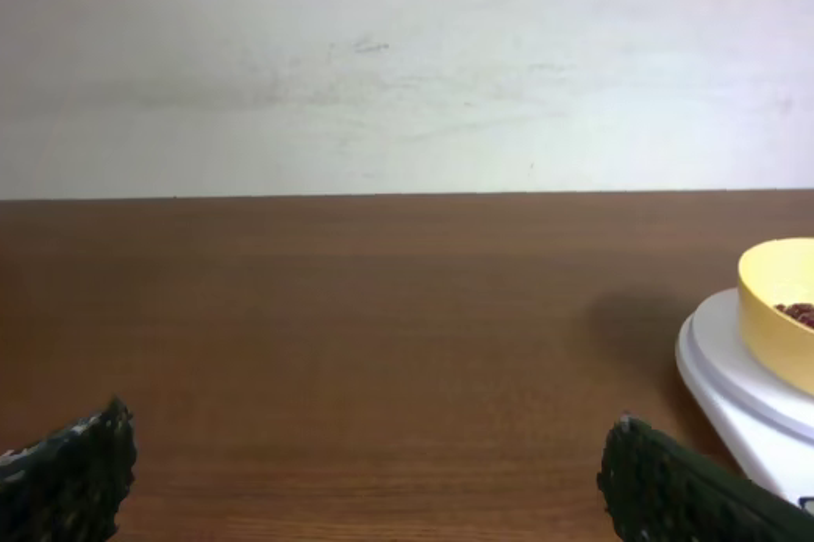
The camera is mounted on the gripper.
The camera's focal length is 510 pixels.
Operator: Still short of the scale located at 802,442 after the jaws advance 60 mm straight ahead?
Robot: yes
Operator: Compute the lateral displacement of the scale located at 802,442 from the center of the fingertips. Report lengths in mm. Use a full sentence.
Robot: The off-center distance of the scale located at 802,442 from the gripper centerline is 222 mm right.
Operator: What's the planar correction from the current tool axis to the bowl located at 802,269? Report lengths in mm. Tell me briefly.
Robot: Move the gripper 272 mm right and 73 mm down.
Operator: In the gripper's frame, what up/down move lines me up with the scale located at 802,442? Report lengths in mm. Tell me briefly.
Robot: It's 127 mm down in the gripper's frame.
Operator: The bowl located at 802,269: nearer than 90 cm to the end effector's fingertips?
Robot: yes
